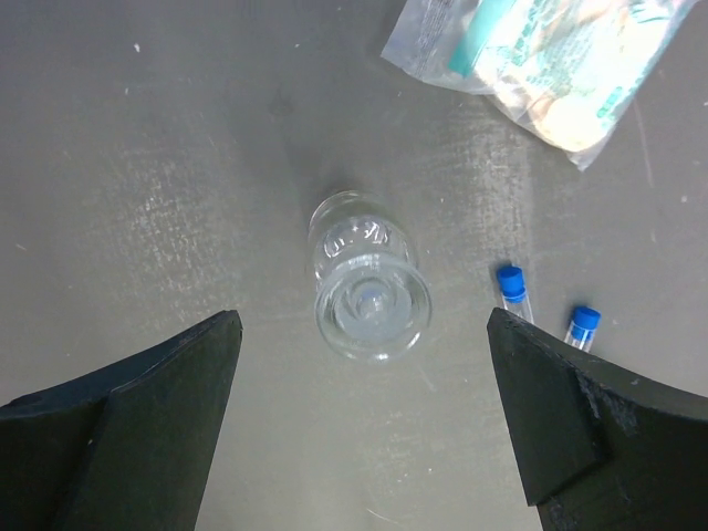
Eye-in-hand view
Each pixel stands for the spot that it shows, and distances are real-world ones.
Report the point-to-point distance between the point at (x=386, y=82) and the point at (x=212, y=35). Round it. Spell it out. Answer: eight centimetres
How far off is the point at (x=394, y=149) from the point at (x=572, y=349)? Round it. Spell it out. Answer: thirteen centimetres
Checking: how far is the point at (x=572, y=349) from my camera right now? Round it. Spell it out. Answer: eleven centimetres
The point at (x=162, y=478) is how far from the camera? Round it. Spell it out. Answer: nine centimetres
what is distance between the point at (x=162, y=478) and the point at (x=194, y=17)
Round it. Spell it out. Answer: eighteen centimetres
